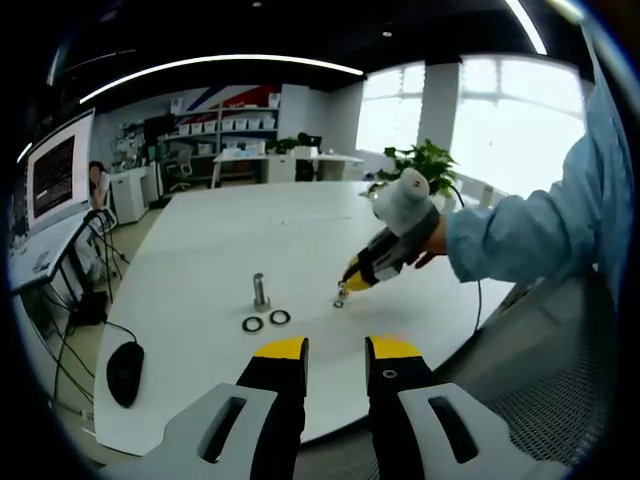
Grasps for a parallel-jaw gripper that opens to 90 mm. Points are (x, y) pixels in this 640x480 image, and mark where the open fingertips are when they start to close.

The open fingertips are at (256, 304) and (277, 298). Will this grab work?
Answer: No

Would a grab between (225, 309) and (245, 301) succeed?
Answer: No

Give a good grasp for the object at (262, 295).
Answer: [[250, 294], [269, 287]]

